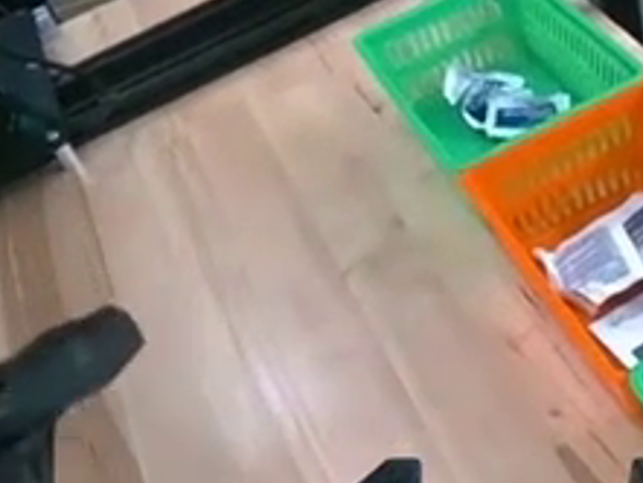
What distance separates point (504, 420) from point (530, 222)?
a. 11.1 cm
b. 6.0 cm

a

Tell me how far into the scene point (434, 205) sits, measured from the camera.
a. 87.7 cm
b. 144.2 cm
c. 53.4 cm

c

Depth of point (530, 222) from the viewer?
a. 100.7 cm
b. 47.8 cm
c. 212.2 cm

b

From point (167, 245), how far is point (146, 388)?
a. 5.2 cm
b. 22.3 cm
c. 10.7 cm

c

Tell me how far it is between point (376, 219) and point (458, 388).
a. 28.4 cm
b. 60.0 cm
c. 13.4 cm
d. 126.8 cm

c

Which one is more distant from the lens: point (504, 420) or point (376, 219)?
a. point (504, 420)
b. point (376, 219)

b

Work out how far point (458, 388) is from the camera's viewpoint.
a. 44.0 cm
b. 13.2 cm
c. 7.2 cm
d. 24.1 cm

a

